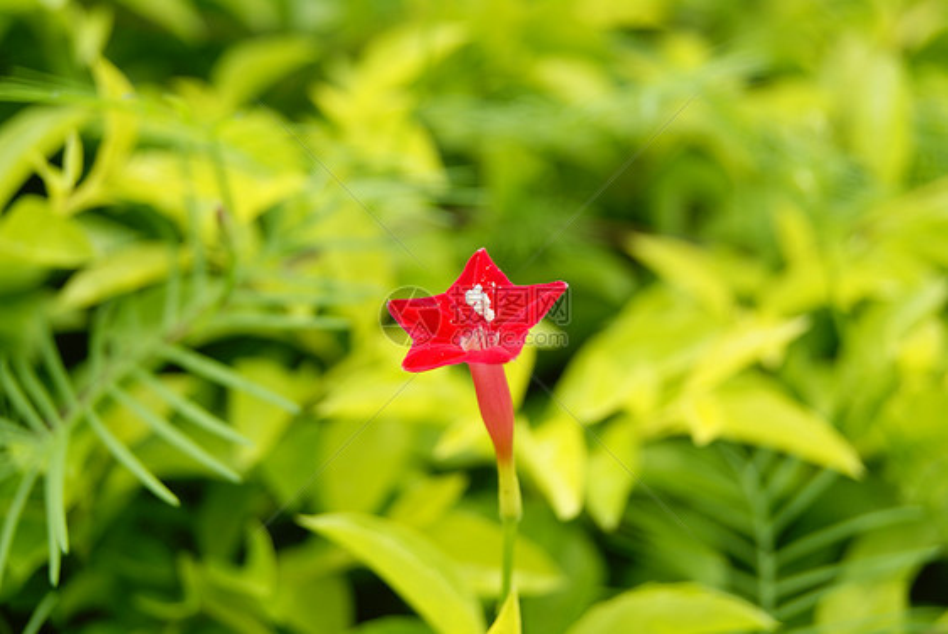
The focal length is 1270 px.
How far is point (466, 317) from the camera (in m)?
0.12
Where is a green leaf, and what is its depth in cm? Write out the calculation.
Location: (771, 425)
Edges: (694, 400), (857, 454)
Apparent size = sqrt((857 - 694)^2 + (454 - 400)^2) = 172 px
Physical size: about 2.3 cm
Depth = focal length * physical size / apparent size = 1270 * 2.3 / 172 = 17.0 cm
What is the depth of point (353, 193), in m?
0.18
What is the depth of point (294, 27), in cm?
23.3
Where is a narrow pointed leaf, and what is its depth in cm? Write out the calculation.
Location: (844, 531)
Edges: (778, 555), (915, 508)
Apparent size = sqrt((915 - 778)^2 + (555 - 508)^2) = 145 px
Physical size: about 1.9 cm
Depth = focal length * physical size / apparent size = 1270 * 1.9 / 145 = 16.6 cm
